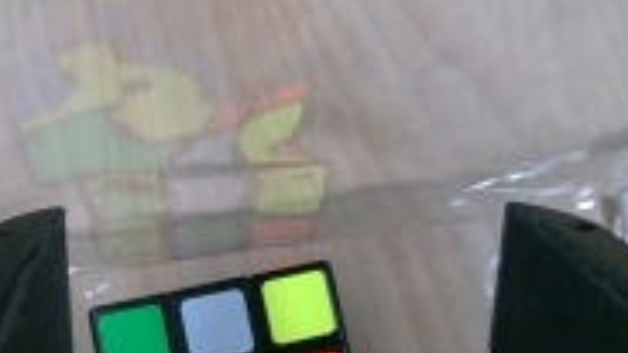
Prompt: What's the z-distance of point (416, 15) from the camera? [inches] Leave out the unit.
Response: 9.5

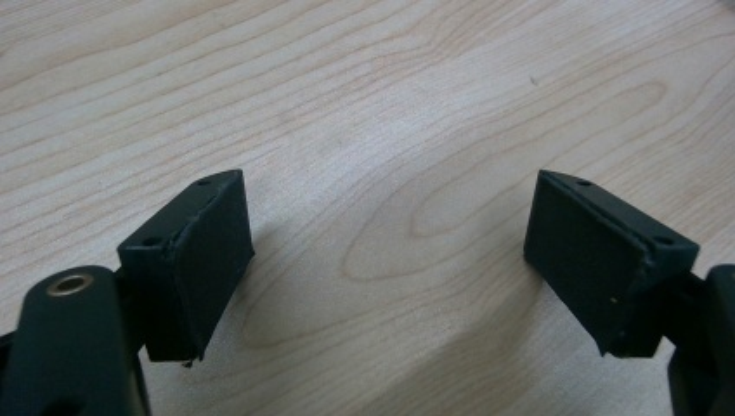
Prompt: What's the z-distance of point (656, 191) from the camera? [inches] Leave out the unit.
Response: 4.3

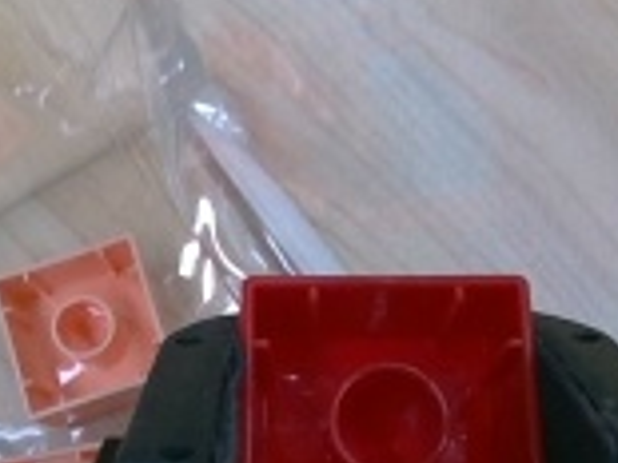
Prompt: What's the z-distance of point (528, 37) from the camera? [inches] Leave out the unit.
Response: 9.0

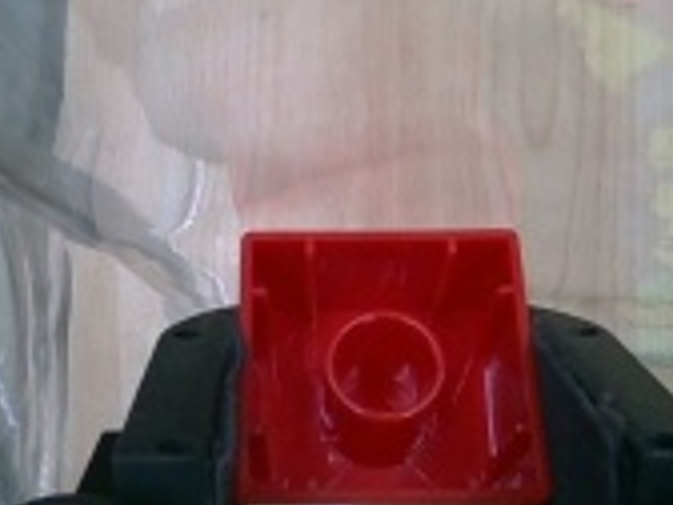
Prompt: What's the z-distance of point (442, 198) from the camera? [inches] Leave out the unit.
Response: 8.6

